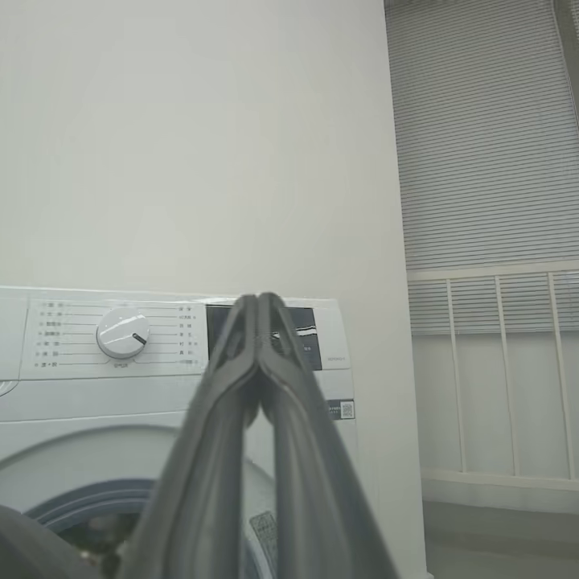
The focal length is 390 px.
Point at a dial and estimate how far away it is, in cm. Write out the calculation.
Position in the image: (121, 332)
Opposite edges: (96, 332), (149, 332)
Apparent size = 149 - 96 = 53 px
Actual size ≈ 5.6 cm
Depth = focal length · actual size / apparent size = 390 · 5.6 / 53 = 41.2 cm
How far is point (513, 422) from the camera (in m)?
1.46
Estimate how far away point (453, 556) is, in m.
1.33
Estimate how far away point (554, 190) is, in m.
1.36
